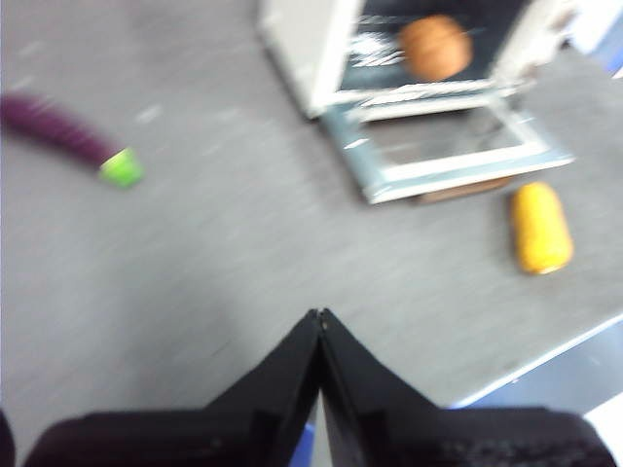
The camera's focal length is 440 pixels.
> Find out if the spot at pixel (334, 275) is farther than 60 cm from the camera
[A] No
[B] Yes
[A] No
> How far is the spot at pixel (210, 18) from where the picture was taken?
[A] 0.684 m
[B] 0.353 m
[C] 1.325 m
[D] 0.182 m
[A] 0.684 m
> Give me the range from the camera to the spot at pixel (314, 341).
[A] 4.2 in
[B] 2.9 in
[A] 4.2 in
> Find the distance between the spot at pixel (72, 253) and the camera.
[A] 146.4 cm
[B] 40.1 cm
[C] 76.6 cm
[B] 40.1 cm
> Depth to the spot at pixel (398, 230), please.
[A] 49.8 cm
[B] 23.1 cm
[A] 49.8 cm
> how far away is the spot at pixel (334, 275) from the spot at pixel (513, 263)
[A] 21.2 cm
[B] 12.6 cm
[A] 21.2 cm
